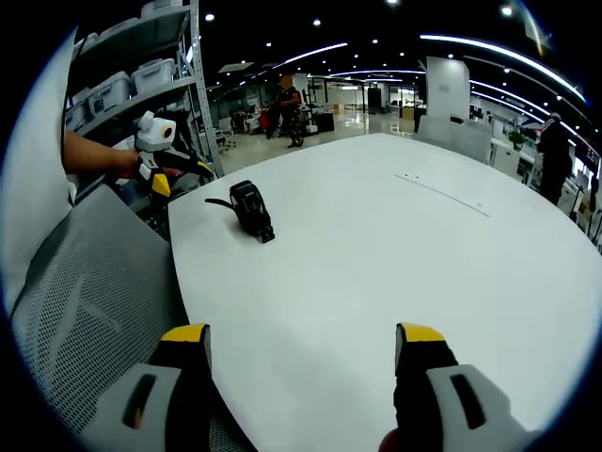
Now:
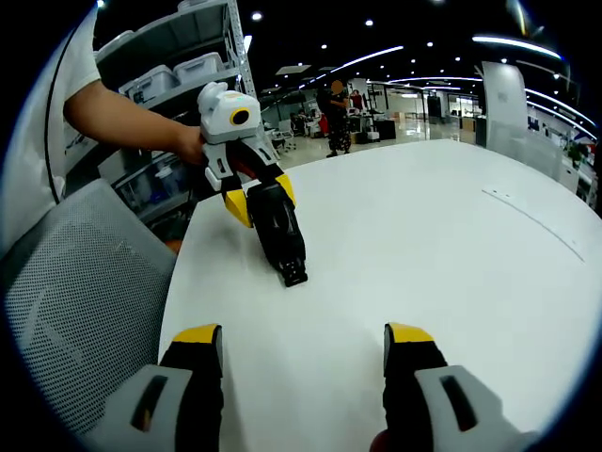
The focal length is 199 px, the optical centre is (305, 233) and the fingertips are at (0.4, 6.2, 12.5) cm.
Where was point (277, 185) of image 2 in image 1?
[250, 183]
